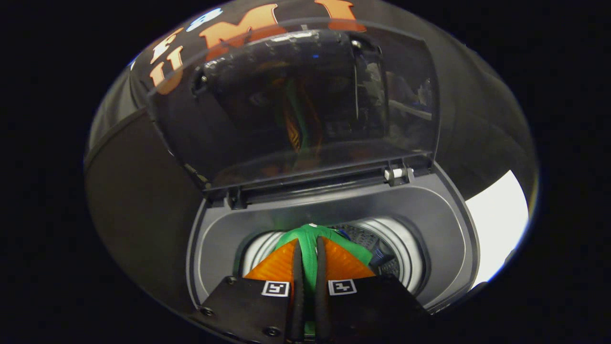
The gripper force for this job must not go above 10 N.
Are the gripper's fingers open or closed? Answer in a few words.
Mostly closed

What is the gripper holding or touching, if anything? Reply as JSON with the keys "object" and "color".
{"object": "soft item that looks like cloth", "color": "green"}

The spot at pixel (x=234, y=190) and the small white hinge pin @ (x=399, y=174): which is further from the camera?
the spot at pixel (x=234, y=190)

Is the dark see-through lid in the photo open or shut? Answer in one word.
Open

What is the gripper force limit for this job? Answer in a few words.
10 N

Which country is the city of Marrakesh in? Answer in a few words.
Morocco

